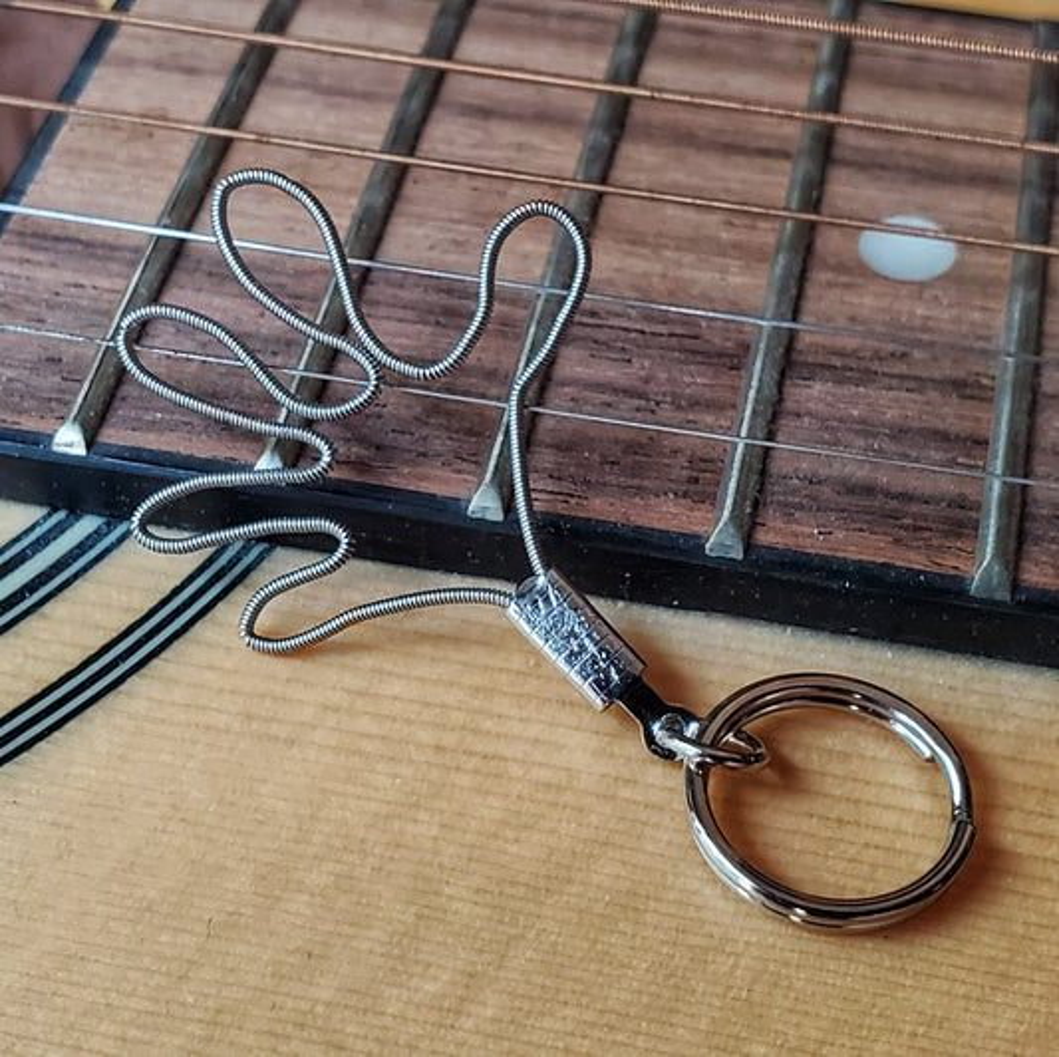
**Question:** Please report the distance between the lens and the fret wire at (563, 249).
[A] 15.7 cm [B] 34.5 cm
**Answer:** A

**Question:** Measure how far the silver clasp at (614, 672) and the metal key ring at (861, 706) are from each other.
**Answer:** 1.4 cm

**Question:** What's the depth of the coiled guitar string at (332, 412) in this frame?
[A] 14.5 cm [B] 8.8 cm
**Answer:** A

